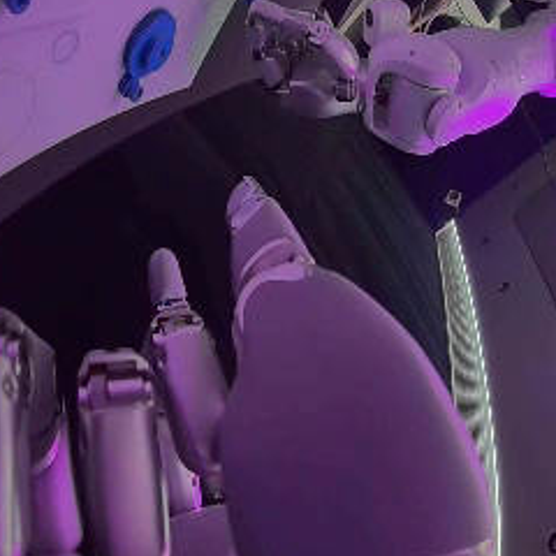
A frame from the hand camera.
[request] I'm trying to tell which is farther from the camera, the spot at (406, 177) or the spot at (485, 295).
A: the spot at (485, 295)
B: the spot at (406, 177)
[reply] B
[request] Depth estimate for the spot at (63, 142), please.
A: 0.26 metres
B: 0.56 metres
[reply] A
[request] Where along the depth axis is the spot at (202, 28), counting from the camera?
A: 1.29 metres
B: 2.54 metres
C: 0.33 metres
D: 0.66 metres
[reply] C
